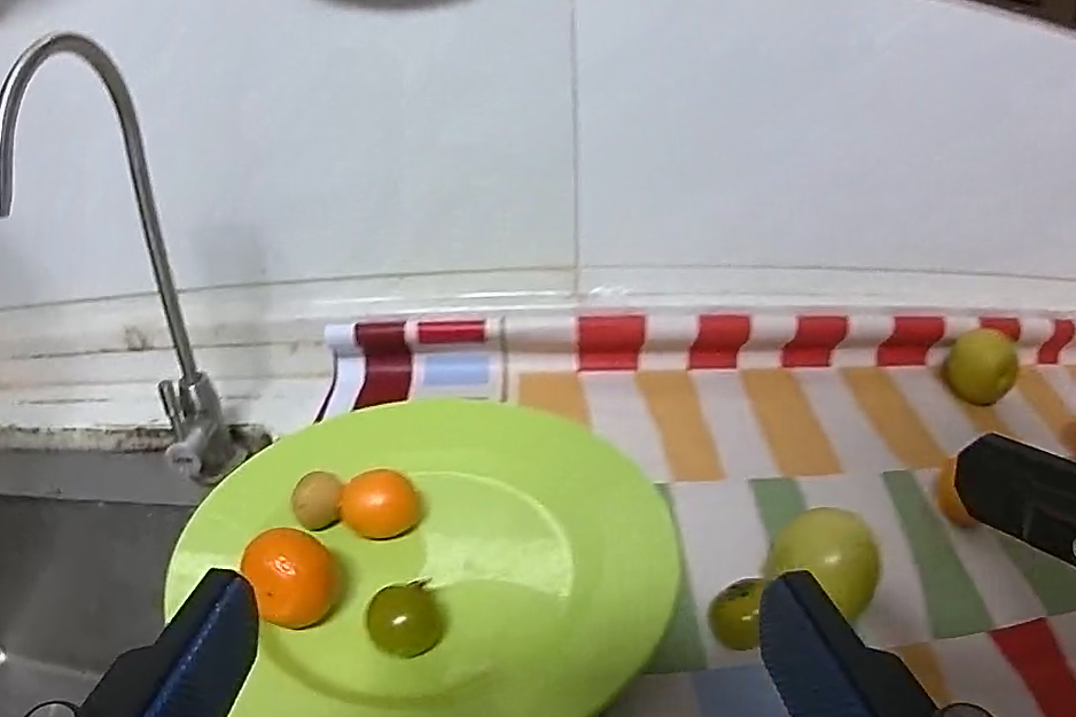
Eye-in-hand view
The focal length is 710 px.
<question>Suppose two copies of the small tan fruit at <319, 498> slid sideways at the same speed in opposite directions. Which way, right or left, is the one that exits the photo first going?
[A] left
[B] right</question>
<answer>A</answer>
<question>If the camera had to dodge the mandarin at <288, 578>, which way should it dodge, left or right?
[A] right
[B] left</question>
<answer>A</answer>
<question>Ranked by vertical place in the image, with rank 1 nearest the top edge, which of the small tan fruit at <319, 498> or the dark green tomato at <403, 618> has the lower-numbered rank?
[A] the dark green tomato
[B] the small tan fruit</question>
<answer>B</answer>
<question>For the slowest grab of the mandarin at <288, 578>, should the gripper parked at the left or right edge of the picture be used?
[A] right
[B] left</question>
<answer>A</answer>
